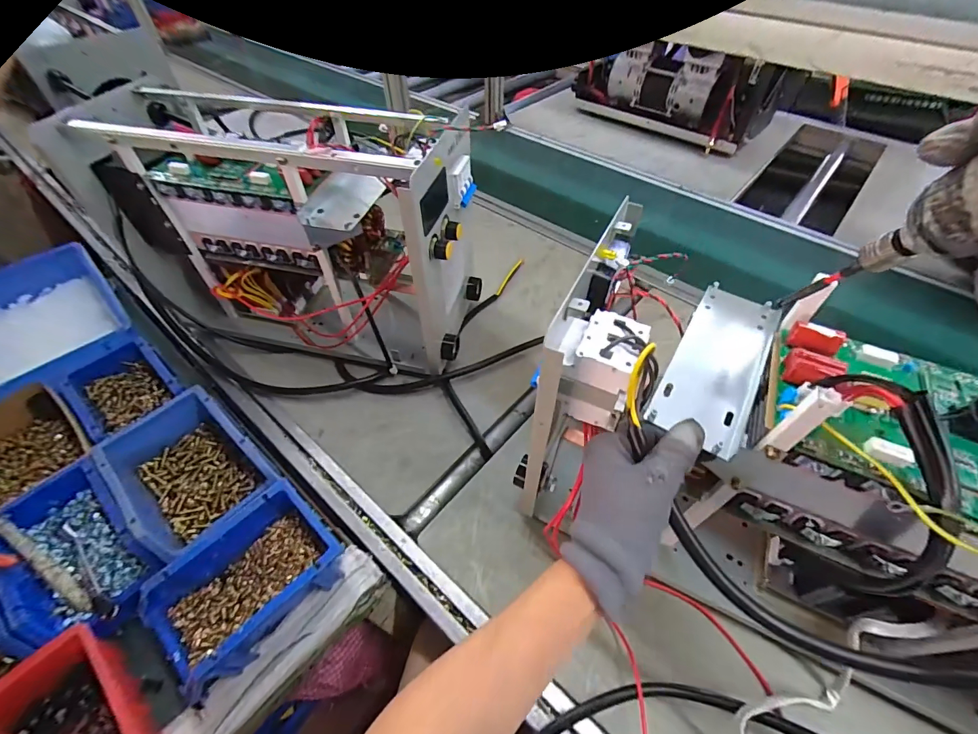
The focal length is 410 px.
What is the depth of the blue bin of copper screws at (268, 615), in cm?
39.9
